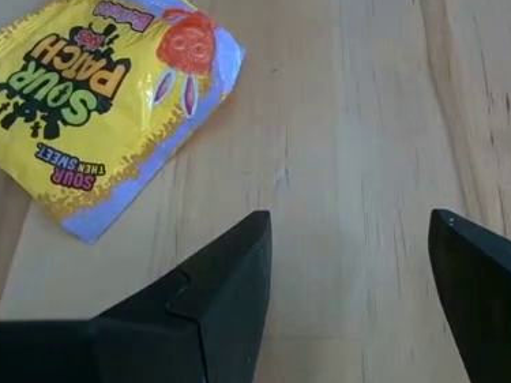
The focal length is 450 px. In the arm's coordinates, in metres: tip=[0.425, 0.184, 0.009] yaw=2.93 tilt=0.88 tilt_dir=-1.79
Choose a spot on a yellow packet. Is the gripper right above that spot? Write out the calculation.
Yellow packet: pixel (89, 79)
Spot straight below the gripper: (353, 248)
Error right in the picture ≈ -0.076 m
Error up in the picture ≈ 0.043 m
Picture right, in the arm's axes = (cos(yaw), sin(yaw)) = (cos(2.93), sin(2.93)) = (-0.978, 0.210)
Picture up, in the arm's axes = (-sin(yaw), cos(yaw)) = (-0.210, -0.978)
Move = error right × picture right + error up × picture up = -0.076 × (-0.978, 0.210) + 0.043 × (-0.210, -0.978) = (0.065, -0.058) m
Goal = tip + move = (0.425, 0.184) + (0.065, -0.058) = (0.490, 0.126) m
Distance to move = √(0.065² + (-0.058)²) = 0.087 m
Lined up (within 0.02 m)? 0.087 ≥ 0.02, so no
